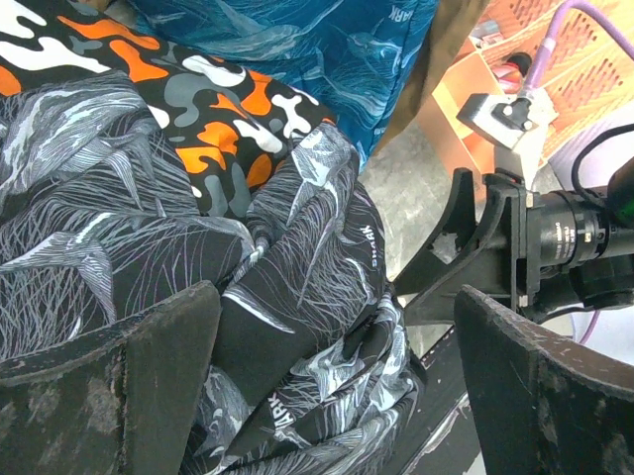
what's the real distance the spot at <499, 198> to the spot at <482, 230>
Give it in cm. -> 2.4
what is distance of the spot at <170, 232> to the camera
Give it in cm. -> 16.9
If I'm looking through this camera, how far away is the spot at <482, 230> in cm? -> 27.8
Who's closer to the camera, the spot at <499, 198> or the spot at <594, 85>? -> spot at <499, 198>
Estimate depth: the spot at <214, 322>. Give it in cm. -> 14.5
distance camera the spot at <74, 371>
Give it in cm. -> 7.6
